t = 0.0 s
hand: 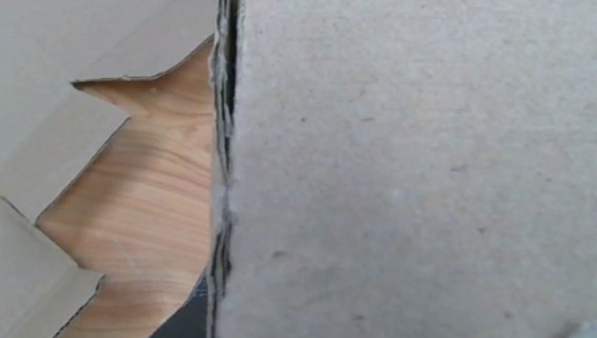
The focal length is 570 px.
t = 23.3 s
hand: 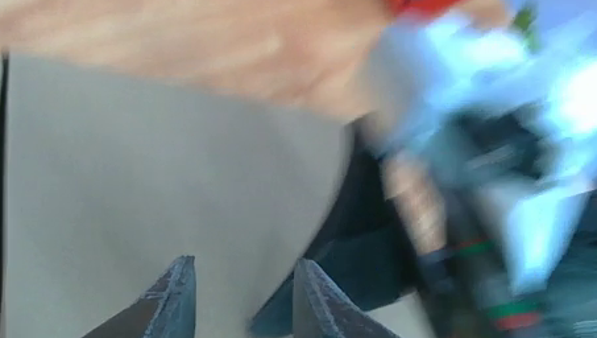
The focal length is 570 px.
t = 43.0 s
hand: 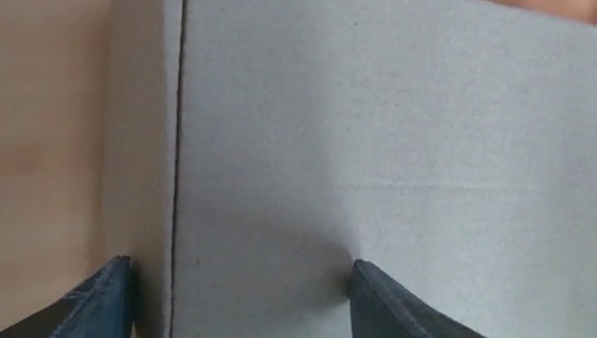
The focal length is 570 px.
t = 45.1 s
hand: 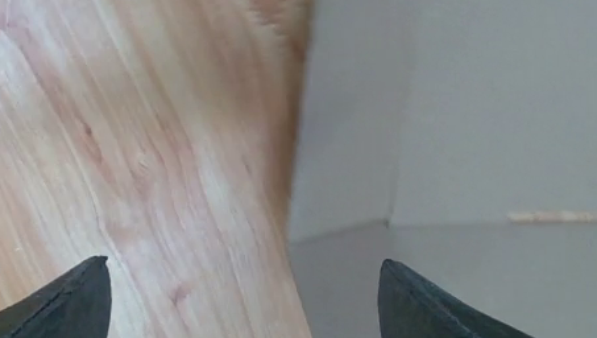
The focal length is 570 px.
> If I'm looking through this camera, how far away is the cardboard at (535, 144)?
26.2 centimeters
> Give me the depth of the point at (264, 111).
22.2 centimeters
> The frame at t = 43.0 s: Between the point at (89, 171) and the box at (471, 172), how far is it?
12.2 centimeters
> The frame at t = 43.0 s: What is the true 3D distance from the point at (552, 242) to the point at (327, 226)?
8.8 centimeters
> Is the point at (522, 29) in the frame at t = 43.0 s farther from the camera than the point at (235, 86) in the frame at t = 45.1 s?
No
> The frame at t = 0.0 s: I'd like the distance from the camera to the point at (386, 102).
7.5 centimeters
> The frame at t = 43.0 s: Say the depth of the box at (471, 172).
17.2 centimeters
